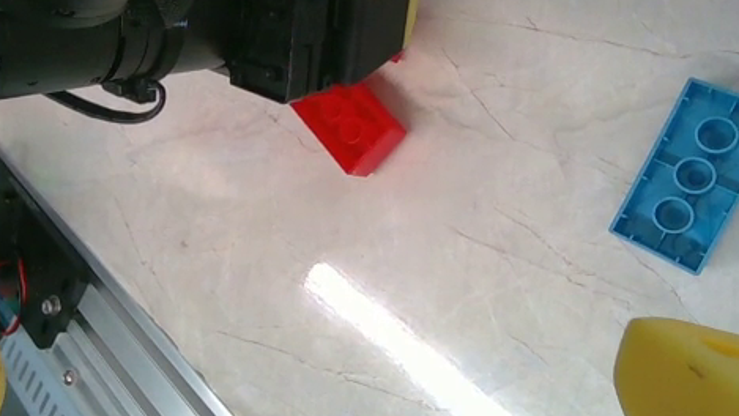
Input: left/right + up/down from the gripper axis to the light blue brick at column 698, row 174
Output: right: 0.141 metres, down: 0.041 metres
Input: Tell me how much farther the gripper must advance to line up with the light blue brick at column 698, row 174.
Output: ~0.121 metres
